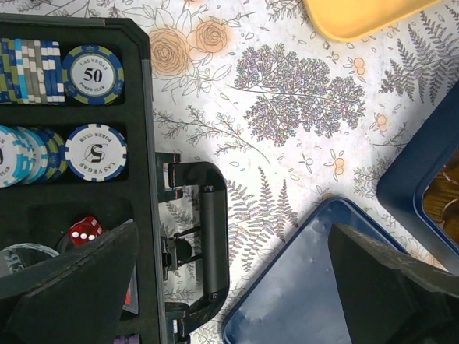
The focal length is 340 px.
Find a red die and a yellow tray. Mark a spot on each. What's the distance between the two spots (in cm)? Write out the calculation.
Red die: at (86, 229), depth ≈ 23.2 cm
Yellow tray: at (347, 19), depth ≈ 30.6 cm
Offset across the image ≈ 27.6 cm
Depth offset = 30.6 − 23.2 = 7.4 cm
Straight-line distance = √(offset across the image² + depth offset²) = √(27.6² + 7.4²) = 28.6 cm
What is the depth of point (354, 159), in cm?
33.0
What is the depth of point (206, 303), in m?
0.28
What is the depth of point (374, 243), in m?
0.11
